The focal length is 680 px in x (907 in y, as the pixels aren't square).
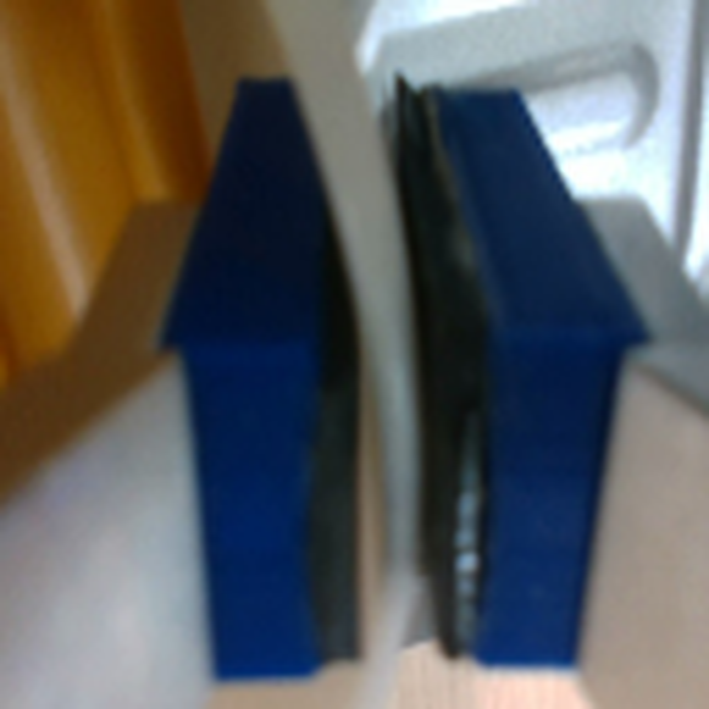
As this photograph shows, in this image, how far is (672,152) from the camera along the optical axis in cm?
21.2

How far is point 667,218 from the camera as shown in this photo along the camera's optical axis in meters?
0.22

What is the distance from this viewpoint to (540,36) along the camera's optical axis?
0.646ft

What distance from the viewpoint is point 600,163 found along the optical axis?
212 mm

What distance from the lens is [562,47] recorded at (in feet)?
0.65

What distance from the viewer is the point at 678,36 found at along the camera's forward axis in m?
0.20

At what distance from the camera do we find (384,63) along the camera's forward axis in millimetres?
198

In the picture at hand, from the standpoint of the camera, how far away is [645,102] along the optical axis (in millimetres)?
207

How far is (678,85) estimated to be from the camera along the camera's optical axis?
206 millimetres

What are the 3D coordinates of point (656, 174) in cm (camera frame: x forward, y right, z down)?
(21.4, 9.3, -4.1)
